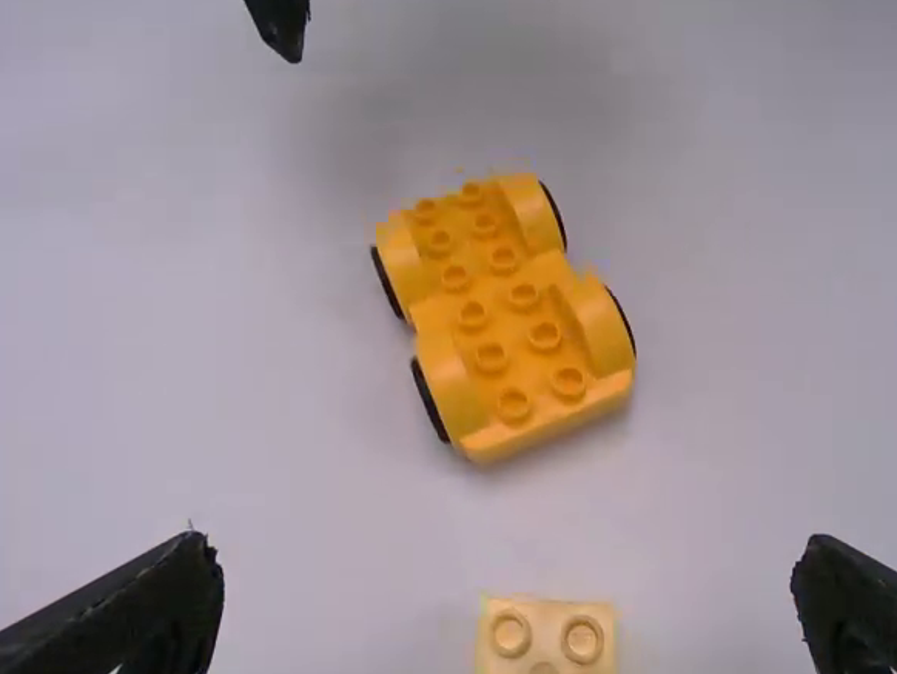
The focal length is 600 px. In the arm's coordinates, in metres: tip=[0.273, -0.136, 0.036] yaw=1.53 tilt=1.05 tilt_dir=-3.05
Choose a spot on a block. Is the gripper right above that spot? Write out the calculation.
Block: at (546, 654)
Where the gripper would land: (553, 622)
Offset right in the picture ≈ -0.002 m
Offset up in the picture ≈ -0.007 m
Picture right, in the arm's axes = (cos(yaw), sin(yaw)) = (cos(1.53), sin(1.53)) = (0.041, 0.999)
Picture up, in the arm's axes = (-sin(yaw), cos(yaw)) = (-0.999, 0.041)
Move = offset right × picture right + offset up × picture up = -0.002 × (0.041, 0.999) + (-0.007) × (-0.999, 0.041) = (0.007, -0.002) m
Target = tip + move = (0.273, -0.136) + (0.007, -0.002) = (0.280, -0.138) m
Distance to move = √(0.007² + (-0.002)²) = 0.007 m
Lined up (within 0.02 m)? 0.007 < 0.02, so yes
